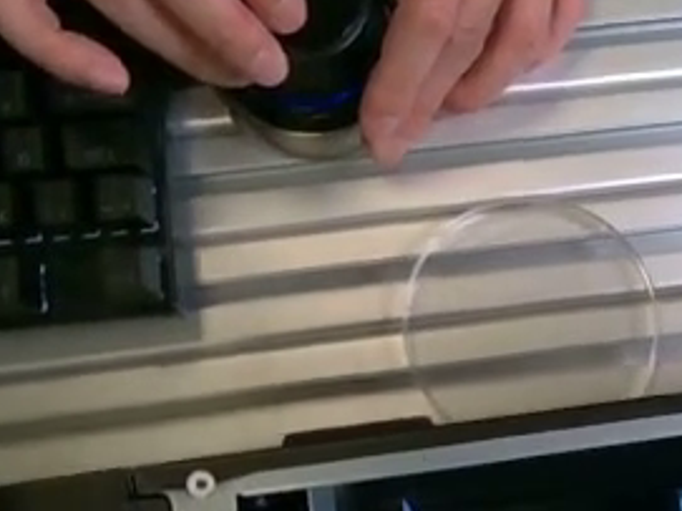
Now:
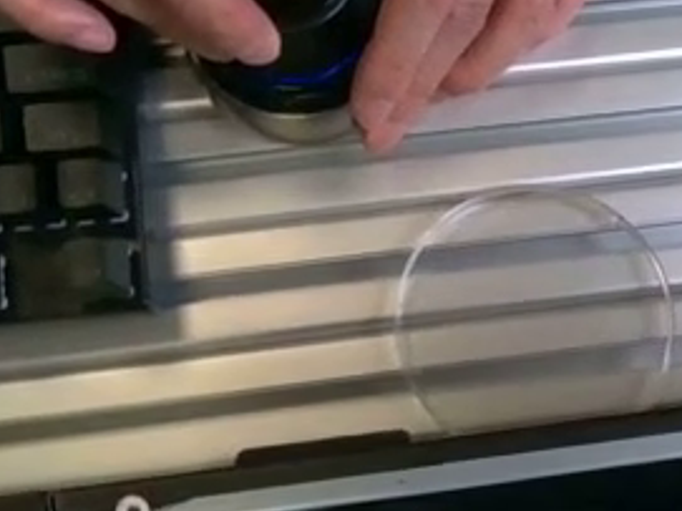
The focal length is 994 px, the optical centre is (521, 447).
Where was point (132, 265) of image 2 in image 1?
[161, 271]
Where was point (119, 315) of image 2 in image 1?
[148, 318]
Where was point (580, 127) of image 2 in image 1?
[572, 143]
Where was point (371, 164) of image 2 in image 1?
[379, 178]
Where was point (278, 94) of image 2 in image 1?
[294, 114]
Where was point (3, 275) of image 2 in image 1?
[43, 281]
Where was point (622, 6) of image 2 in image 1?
[611, 31]
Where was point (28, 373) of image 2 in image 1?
[64, 371]
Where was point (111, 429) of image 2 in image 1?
[141, 422]
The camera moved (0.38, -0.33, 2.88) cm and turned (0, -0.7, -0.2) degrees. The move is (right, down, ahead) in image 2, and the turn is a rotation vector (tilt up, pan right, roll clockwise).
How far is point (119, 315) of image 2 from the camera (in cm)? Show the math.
In image 1: (148, 318)
Lens distortion: small
Without the rotation = (148, 318) rotated by (0, 0.7, 0.2) degrees = (162, 317)
Disparity in x = 162 - 119 = 43 px
Pixels from centre = 162 - 521 = -359 px
Depth = (focal length * move right - pixels from centre * move ahead) / disparity = (994 * 0.38 - (-359) * 2.88) / 43 = (377.72 - (-1033.92)) / 43 = 1411.64 / 43 = 32.8 cm
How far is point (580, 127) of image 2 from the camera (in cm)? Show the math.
In image 1: (572, 143)
Lens distortion: small
Without the rotation = (572, 143) rotated by (0, 0.7, 0.2) degrees = (585, 143)
Disparity in y = 143 - 127 = 16 px
Pixels from centre = 143 - 447 = -304 px
Depth = (focal length * move down - pixels from centre * move ahead) / disparity = (994 * (-0.33) - (-304) * 2.88) / 16 = (-328.02 - (-875.52)) / 16 = 547.5 / 16 = 34.2 cm
